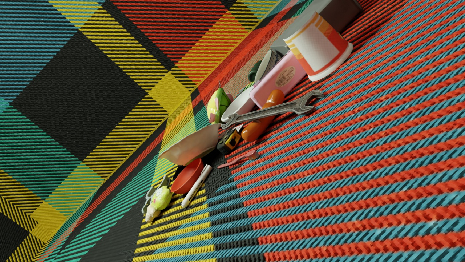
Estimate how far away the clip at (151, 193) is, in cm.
110.8
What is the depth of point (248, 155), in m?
0.785
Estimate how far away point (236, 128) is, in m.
0.990
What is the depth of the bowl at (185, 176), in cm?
92.8
